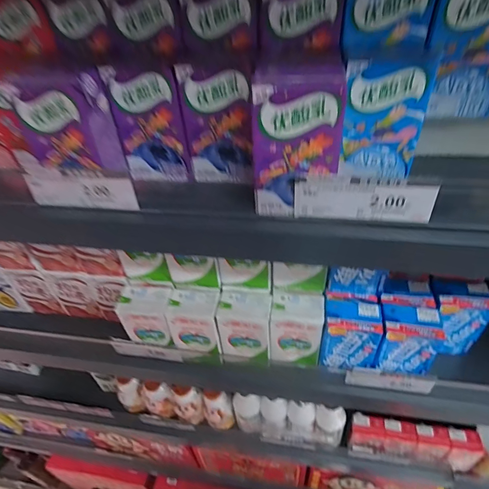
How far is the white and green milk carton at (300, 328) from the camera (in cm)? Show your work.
Edges: (297, 293), (297, 365)
Physical span ~ 9.3 cm
Apparent span = 365 - 293 = 72 px
Focal length ~ 360 px
Distance from the camera = focal length * physical span / apparent span = 360 * 9.3 / 72 = 46.5 cm
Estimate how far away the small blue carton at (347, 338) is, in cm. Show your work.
Edges: (350, 299), (350, 369)
Physical span ~ 8.7 cm
Apparent span = 369 - 299 = 70 px
Distance from the camera = focal length * physical span / apparent span = 360 * 8.7 / 70 = 44.7 cm
